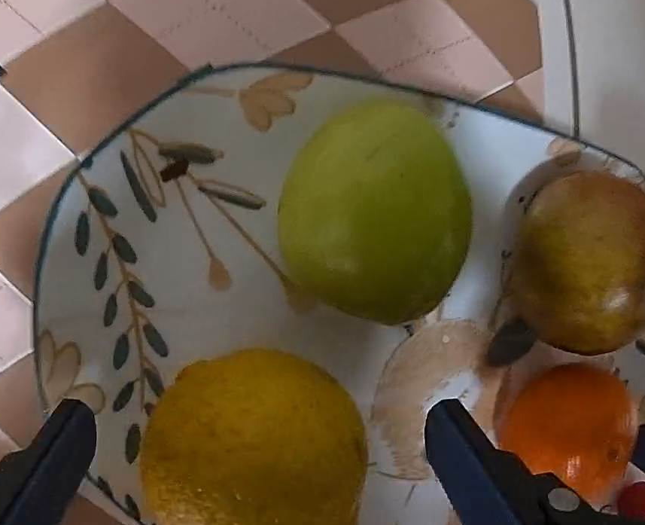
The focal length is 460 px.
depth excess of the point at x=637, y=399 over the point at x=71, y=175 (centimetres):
8.0
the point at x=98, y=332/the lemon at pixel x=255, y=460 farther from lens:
point at x=98, y=332
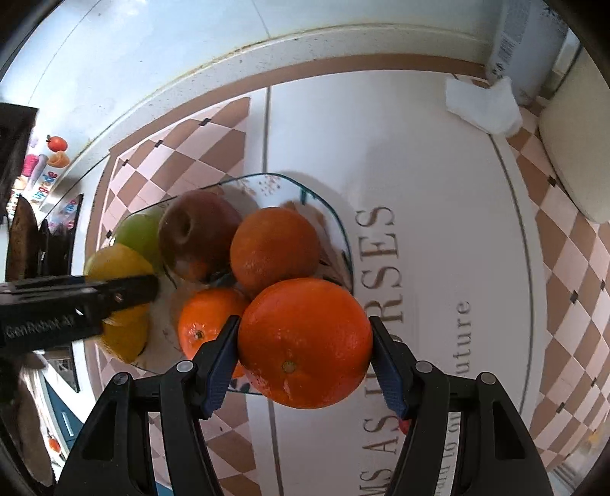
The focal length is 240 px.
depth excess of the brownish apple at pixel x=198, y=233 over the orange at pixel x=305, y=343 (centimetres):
4.7
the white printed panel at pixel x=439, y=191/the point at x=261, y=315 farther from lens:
white printed panel at pixel x=439, y=191
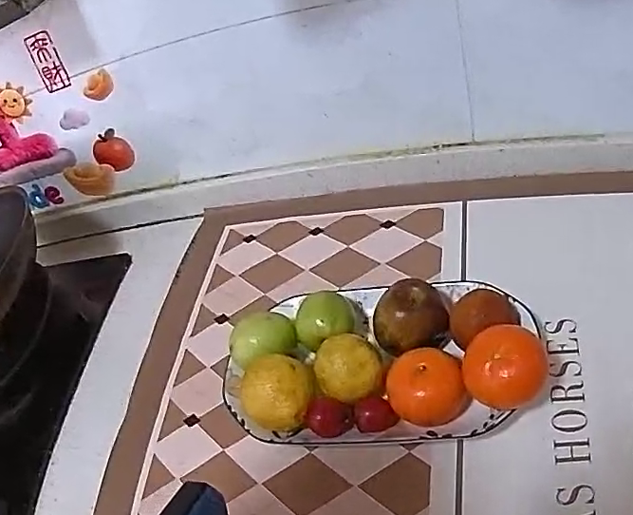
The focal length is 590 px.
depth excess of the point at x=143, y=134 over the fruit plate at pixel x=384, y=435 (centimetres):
25.7
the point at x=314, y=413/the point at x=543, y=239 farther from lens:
point at x=543, y=239
